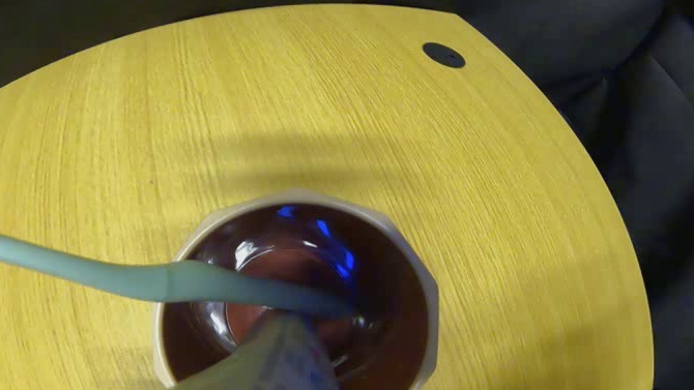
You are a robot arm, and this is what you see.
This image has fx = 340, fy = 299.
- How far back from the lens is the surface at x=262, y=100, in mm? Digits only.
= 340
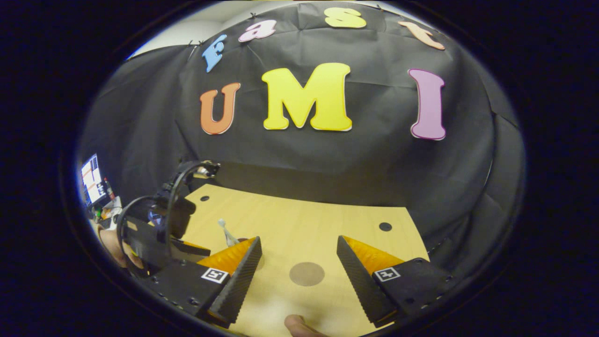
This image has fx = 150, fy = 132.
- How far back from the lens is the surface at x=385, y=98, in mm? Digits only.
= 397
